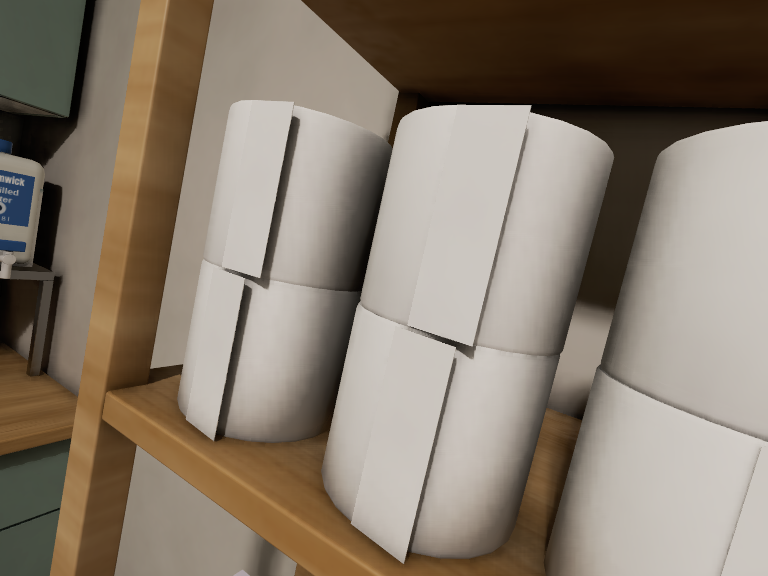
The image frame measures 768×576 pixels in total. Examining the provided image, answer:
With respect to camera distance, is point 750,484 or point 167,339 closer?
point 750,484

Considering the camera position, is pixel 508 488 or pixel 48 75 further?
pixel 48 75

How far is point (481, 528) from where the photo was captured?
0.627 feet

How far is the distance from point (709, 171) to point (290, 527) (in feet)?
0.727

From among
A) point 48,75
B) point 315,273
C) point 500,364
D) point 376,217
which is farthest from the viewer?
point 48,75

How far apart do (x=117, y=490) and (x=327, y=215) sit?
0.804 ft

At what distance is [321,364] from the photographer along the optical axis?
263mm

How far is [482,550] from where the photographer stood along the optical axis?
195 mm

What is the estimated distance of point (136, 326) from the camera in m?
0.281

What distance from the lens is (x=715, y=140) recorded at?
0.483 feet

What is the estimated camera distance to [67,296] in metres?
0.989

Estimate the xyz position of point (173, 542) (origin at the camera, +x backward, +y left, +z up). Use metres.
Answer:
(-0.772, 0.383, -0.463)

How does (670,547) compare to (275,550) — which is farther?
(275,550)

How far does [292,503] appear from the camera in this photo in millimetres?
204

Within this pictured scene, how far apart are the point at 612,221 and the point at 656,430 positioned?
0.343 metres

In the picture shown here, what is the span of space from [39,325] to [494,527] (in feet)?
3.781

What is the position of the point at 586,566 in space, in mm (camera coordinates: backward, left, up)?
(-163, -78, -107)

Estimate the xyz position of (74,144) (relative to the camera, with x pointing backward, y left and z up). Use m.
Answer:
(-0.993, 0.724, 0.336)

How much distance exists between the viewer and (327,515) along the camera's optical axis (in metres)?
0.201

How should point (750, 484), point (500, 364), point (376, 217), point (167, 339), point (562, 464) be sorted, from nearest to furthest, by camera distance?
point (750, 484)
point (500, 364)
point (376, 217)
point (562, 464)
point (167, 339)

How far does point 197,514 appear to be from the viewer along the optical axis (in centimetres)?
74.2

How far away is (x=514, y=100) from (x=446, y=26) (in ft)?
0.495

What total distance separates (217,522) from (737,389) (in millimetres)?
791
